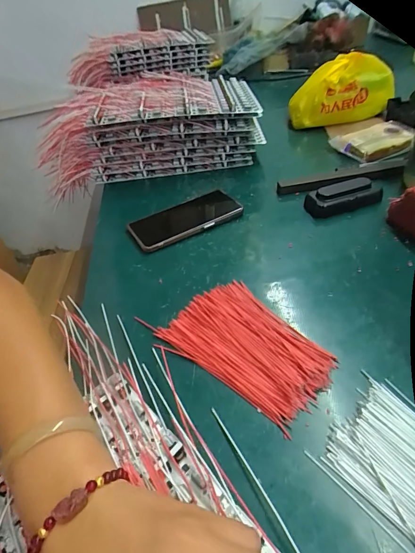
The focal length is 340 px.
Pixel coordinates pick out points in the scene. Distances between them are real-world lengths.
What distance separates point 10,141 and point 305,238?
1197 millimetres

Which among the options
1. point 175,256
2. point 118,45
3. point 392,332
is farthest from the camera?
point 118,45

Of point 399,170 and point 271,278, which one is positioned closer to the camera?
point 271,278

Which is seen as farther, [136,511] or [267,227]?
[267,227]

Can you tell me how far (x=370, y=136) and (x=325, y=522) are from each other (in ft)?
1.910

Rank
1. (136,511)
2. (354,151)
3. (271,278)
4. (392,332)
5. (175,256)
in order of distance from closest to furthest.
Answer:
(136,511), (392,332), (271,278), (175,256), (354,151)

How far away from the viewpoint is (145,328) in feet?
1.186

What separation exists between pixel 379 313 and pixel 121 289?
11.49 inches

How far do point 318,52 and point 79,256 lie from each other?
0.855 meters

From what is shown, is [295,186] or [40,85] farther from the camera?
[40,85]

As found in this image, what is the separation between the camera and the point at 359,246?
42.2 cm

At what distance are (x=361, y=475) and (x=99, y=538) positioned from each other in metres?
0.179

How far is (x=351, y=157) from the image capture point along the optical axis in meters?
0.585

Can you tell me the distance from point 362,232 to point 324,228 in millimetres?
51

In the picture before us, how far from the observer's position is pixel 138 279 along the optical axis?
1.399 feet

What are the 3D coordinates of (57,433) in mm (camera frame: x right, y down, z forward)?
(-95, 99, 214)

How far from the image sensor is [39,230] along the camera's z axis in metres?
1.457

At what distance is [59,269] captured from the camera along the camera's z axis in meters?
0.799

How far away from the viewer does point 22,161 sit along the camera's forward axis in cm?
124.7

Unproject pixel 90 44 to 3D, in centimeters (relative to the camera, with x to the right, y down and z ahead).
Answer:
(-32.9, -65.3, 95.4)

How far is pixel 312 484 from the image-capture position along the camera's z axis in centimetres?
24.3

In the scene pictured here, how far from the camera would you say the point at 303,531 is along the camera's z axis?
0.223 m

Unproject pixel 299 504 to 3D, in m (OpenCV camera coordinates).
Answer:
(0.064, 0.158, 0.235)
